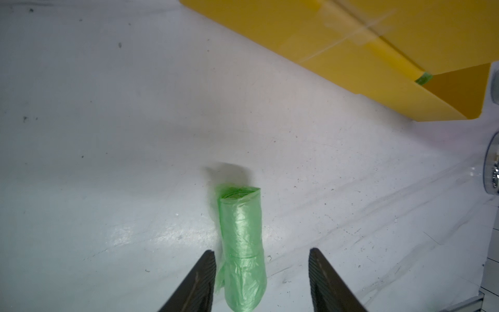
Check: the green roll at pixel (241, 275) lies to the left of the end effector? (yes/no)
yes
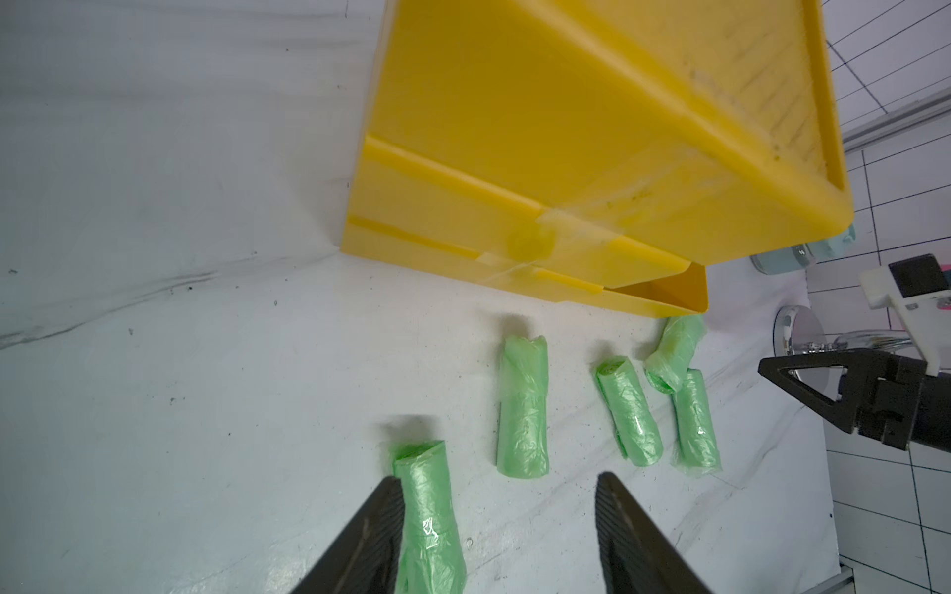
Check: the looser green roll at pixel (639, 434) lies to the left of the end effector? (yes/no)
no
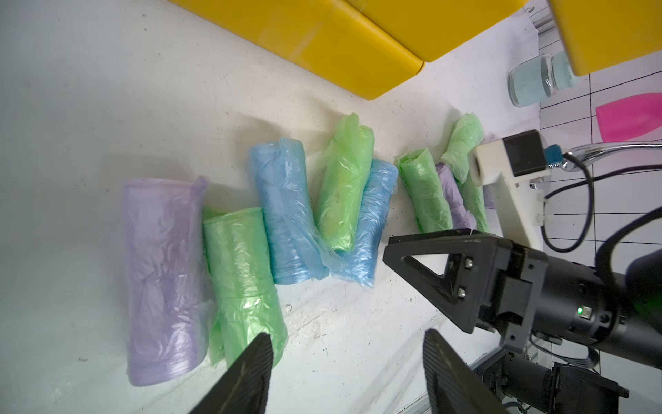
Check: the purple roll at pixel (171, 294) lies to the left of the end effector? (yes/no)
yes
